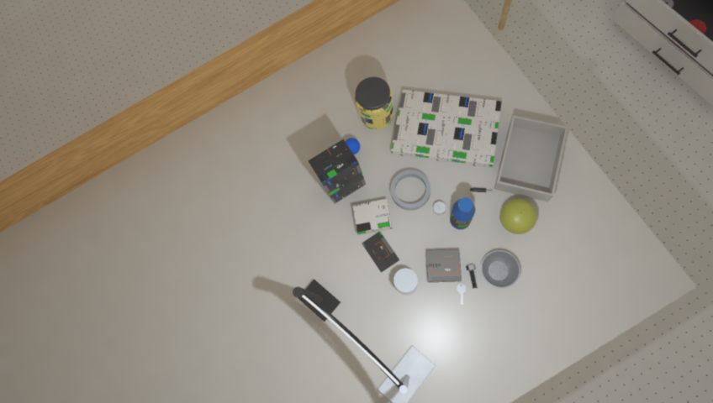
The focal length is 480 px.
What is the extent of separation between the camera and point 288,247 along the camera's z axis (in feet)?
3.89

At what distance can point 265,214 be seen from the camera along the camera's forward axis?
121.7cm

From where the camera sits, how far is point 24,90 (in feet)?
7.71

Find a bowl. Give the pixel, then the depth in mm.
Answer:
[500, 269], 1108 mm

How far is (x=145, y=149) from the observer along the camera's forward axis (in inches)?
51.56

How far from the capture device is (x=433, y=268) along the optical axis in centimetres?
110.1

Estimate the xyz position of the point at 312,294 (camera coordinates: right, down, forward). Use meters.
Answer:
(-0.093, 0.195, 1.015)

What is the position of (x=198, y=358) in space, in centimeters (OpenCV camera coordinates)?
(-37.1, 37.1, 114.0)

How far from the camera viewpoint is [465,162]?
3.852 feet

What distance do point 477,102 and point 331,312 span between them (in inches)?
24.67

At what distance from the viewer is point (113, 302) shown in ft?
3.95

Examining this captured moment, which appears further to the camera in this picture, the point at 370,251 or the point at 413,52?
the point at 413,52

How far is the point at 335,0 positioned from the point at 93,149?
27.82 inches

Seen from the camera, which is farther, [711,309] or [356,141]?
[711,309]

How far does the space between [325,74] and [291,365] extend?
750mm

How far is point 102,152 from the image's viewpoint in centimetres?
123.4

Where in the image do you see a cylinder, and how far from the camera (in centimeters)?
[405,281], 105.4 centimeters

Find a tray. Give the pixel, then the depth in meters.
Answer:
[531, 159], 1.169 meters

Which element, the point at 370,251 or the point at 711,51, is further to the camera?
the point at 711,51

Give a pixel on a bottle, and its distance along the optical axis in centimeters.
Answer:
(462, 213), 103.9 centimeters

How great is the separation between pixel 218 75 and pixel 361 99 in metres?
0.38
